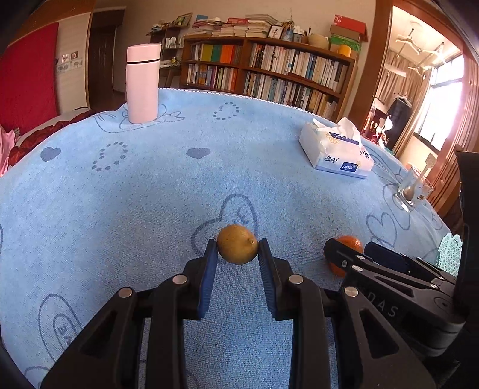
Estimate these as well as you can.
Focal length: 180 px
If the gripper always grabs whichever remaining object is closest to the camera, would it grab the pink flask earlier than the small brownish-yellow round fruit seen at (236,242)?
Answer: No
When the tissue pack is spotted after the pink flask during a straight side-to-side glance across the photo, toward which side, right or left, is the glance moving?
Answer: Right
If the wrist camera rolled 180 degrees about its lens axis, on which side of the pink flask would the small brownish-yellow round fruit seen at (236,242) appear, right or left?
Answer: Left
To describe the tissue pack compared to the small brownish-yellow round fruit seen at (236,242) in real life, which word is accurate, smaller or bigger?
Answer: Bigger
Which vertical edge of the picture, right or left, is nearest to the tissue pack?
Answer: Right
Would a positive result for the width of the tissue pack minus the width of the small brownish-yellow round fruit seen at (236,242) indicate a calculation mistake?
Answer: No
